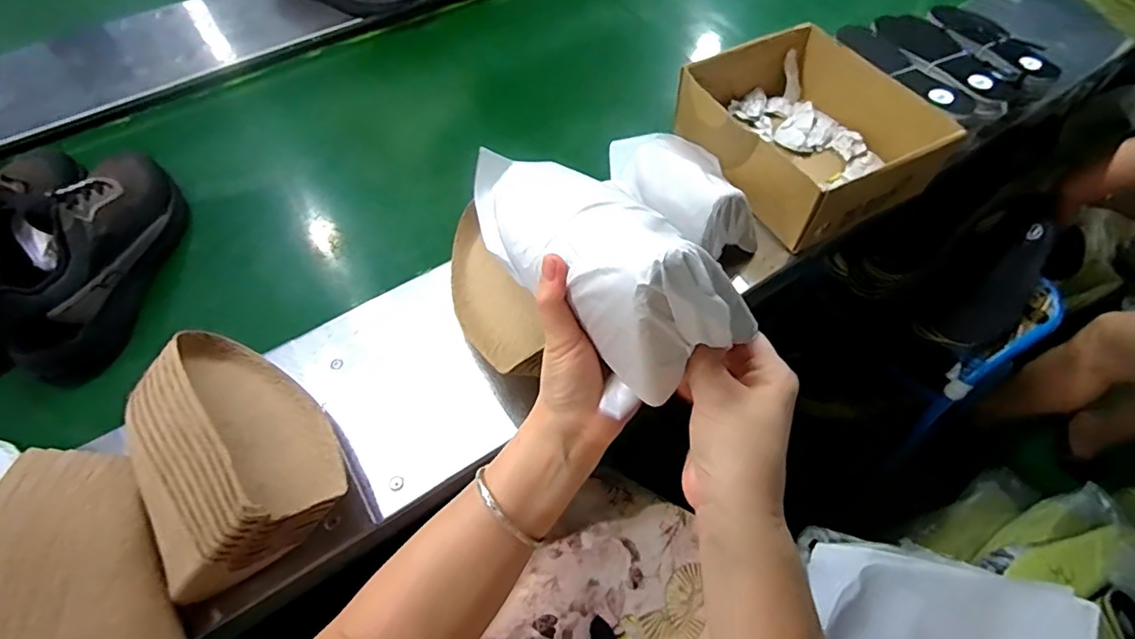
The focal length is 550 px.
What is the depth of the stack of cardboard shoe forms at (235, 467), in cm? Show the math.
Edges: (180, 332), (251, 576)
Actual span ≈ 21.4 cm
Apparent span = √((251 − 180)² + (576 − 332)²) = 254 px
Distance from the camera = focal length × actual span ÷ apparent span = 550 × 21.4 ÷ 254 = 46.3 cm
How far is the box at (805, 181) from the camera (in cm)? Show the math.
Edges: (731, 48), (890, 207)
Actual span ≈ 29.4 cm
Apparent span = √((890 − 731)² + (207 − 48)²) = 225 px
Distance from the camera = focal length × actual span ÷ apparent span = 550 × 29.4 ÷ 225 = 71.9 cm
